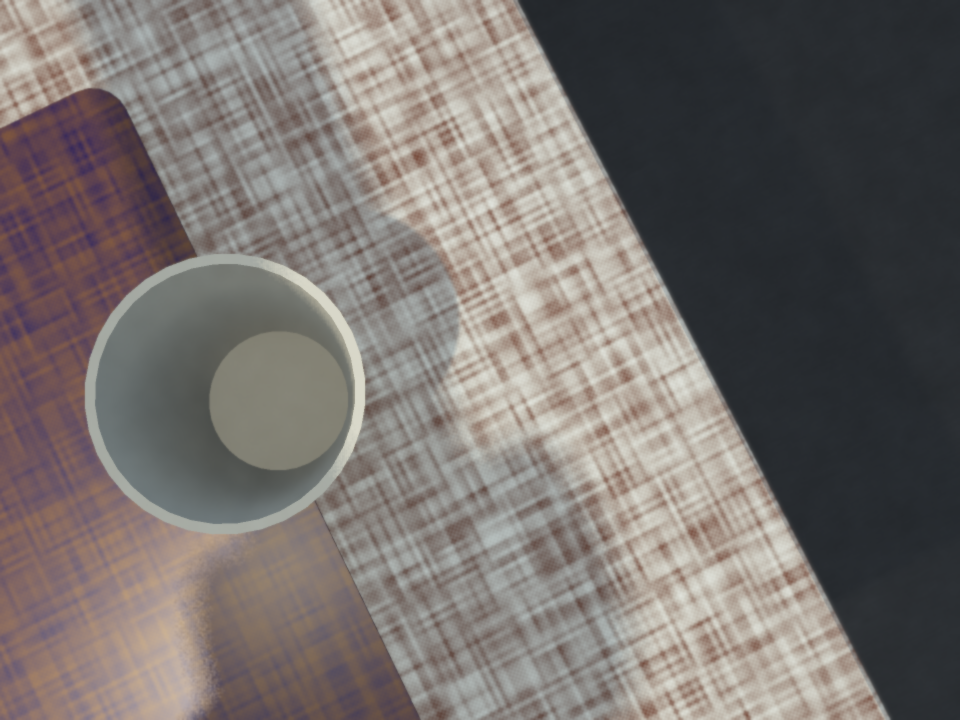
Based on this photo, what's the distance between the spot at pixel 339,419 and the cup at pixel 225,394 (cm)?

4.3

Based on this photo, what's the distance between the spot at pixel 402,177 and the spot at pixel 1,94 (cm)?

15.7

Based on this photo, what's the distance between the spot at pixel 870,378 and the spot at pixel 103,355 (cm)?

114.9

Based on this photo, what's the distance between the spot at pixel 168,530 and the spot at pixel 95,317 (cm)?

8.4

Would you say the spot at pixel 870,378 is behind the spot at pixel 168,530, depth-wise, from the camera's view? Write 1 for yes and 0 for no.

1

